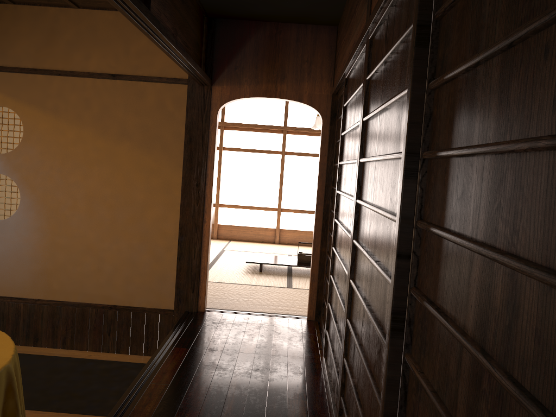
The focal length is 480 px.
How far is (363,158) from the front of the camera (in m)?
2.17

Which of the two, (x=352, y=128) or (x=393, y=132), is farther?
(x=352, y=128)

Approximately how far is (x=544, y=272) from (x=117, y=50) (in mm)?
4185

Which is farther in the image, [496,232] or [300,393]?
[300,393]

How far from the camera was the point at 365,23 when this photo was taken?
241 cm

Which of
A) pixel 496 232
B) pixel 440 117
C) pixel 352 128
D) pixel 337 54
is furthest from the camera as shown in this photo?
pixel 337 54

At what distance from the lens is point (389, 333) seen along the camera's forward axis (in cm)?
139

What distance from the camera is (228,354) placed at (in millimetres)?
3381

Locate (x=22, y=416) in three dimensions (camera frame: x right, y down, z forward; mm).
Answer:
(-1367, 1186, 2576)

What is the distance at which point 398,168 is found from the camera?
1518mm

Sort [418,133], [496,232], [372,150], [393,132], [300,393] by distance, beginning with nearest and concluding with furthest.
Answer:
[496,232] < [418,133] < [393,132] < [372,150] < [300,393]

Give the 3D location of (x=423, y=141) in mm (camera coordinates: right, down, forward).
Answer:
(409, -147, 1350)

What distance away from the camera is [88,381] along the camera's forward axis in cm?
376

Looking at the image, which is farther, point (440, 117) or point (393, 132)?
point (393, 132)

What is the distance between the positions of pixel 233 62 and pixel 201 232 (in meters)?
1.51

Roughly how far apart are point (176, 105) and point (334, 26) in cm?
153

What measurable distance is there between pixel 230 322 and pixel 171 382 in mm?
1215

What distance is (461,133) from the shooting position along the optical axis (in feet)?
3.60

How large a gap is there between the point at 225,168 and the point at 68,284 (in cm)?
836

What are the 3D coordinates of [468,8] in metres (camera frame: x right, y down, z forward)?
(0.44, -0.43, 1.11)

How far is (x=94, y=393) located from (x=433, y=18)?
3.48 metres

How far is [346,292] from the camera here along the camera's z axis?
2.37 metres

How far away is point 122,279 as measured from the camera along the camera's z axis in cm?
431
